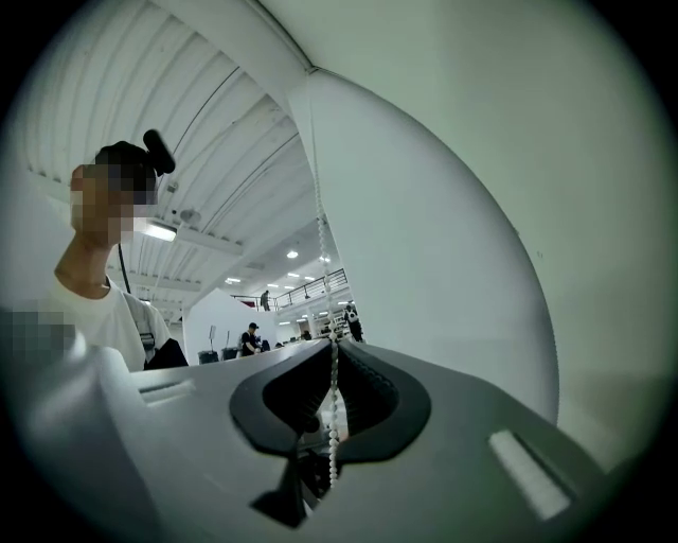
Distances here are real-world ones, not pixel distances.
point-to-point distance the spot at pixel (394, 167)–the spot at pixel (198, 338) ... 460 cm
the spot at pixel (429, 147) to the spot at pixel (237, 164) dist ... 153 cm
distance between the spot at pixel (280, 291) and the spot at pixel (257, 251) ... 218 cm
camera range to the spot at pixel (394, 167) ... 21 cm
